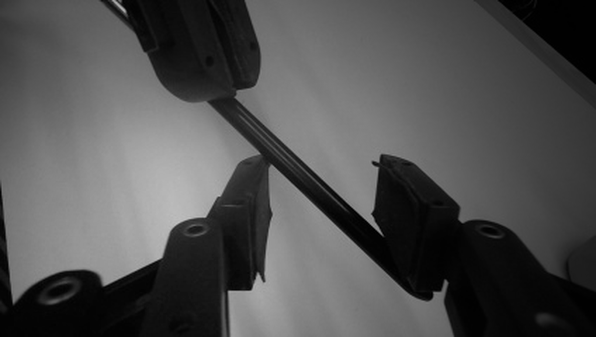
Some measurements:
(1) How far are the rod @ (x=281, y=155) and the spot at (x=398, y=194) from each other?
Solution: roughly 3.5 cm
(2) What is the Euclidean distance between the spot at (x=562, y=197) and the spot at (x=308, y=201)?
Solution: approx 21.3 cm
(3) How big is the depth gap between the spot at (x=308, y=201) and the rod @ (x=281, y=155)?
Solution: About 10.6 cm further away.
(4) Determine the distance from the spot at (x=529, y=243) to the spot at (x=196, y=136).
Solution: The distance is about 24.2 cm.
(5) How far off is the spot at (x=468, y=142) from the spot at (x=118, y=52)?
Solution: Roughly 28.3 cm in a straight line.
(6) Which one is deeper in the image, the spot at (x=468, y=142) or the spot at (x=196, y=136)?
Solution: That's the spot at (x=468, y=142).
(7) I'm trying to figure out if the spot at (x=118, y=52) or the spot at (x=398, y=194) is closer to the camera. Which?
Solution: That's the spot at (x=398, y=194).
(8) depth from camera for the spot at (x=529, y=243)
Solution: That's 21.3 cm.
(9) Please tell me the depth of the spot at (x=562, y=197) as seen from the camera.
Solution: 24.5 cm, roughly.
